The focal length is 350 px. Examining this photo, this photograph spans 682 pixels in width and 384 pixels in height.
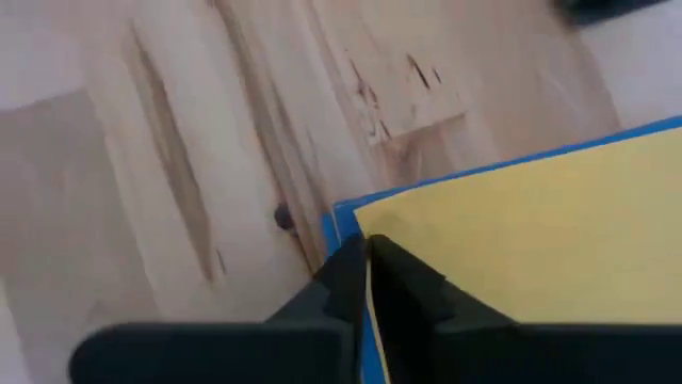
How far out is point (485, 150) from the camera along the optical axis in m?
0.126

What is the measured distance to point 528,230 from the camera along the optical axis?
12.1 cm

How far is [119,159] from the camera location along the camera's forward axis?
0.393ft

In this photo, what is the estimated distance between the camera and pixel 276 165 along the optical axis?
12.2 cm

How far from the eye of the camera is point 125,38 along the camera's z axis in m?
0.126

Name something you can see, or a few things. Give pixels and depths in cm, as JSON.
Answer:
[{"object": "blue paper", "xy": [343, 222], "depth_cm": 11.9}]

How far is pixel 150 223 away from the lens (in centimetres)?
11.7

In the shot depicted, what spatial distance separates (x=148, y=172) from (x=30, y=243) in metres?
0.044

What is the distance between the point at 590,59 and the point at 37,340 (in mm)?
219

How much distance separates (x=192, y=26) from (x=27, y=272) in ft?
0.332

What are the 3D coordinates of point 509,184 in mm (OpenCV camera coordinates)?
(60, -3, 123)

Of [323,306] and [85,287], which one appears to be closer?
[323,306]

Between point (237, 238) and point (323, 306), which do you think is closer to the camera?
point (323, 306)

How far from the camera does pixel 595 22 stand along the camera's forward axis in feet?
0.443

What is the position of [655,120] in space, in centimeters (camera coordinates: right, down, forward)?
(12.0, -2.8, 13.0)

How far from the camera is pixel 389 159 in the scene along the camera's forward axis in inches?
4.89

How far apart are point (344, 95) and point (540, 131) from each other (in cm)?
7.4

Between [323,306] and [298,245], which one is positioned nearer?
[323,306]
